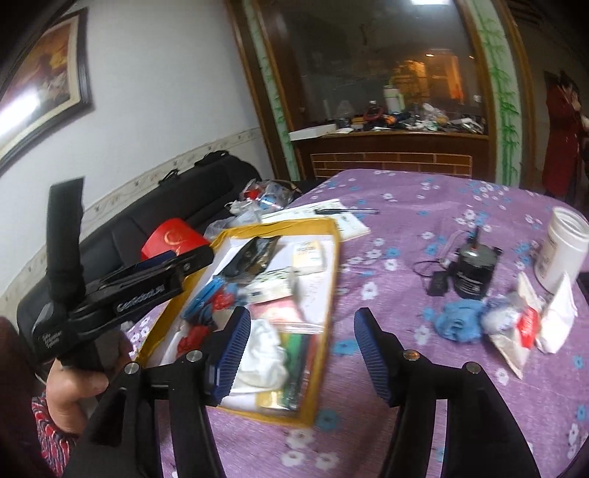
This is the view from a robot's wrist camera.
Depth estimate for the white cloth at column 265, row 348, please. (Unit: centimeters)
18.7 centimeters
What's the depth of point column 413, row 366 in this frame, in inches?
2.6 inches
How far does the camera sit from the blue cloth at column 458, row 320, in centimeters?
17.6 centimeters
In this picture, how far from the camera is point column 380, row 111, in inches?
40.3 inches
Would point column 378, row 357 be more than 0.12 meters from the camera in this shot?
no
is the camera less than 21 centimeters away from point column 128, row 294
yes
